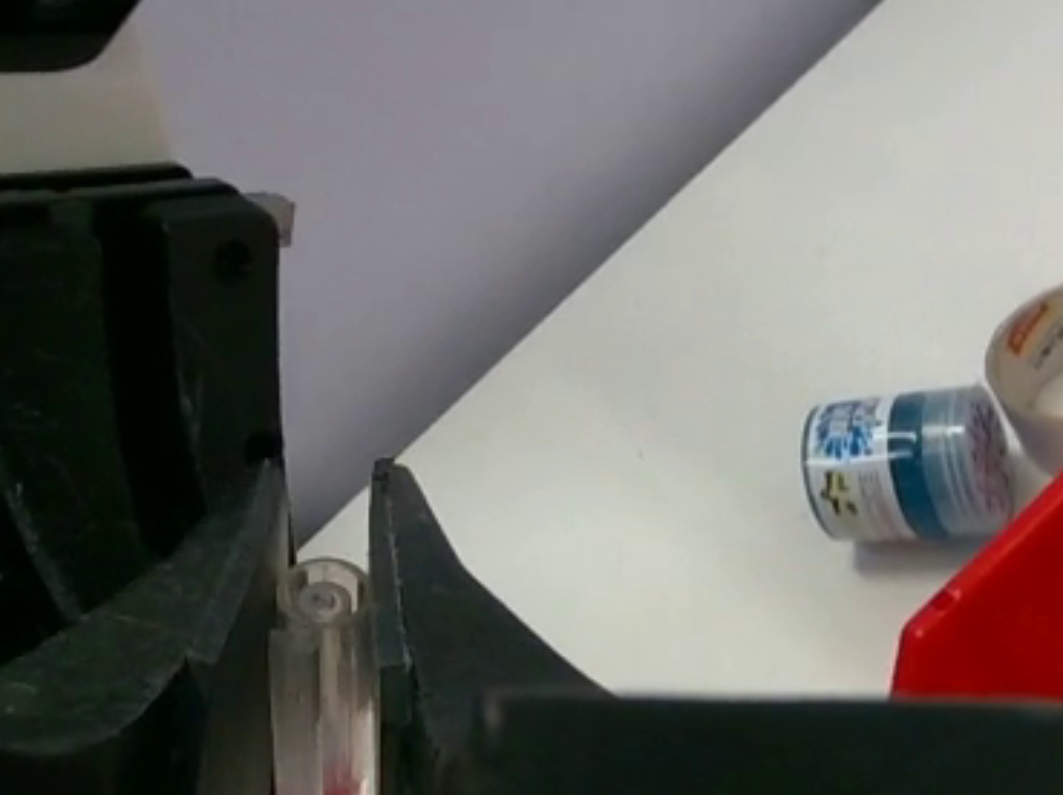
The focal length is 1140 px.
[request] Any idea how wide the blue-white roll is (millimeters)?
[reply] roughly 86 mm
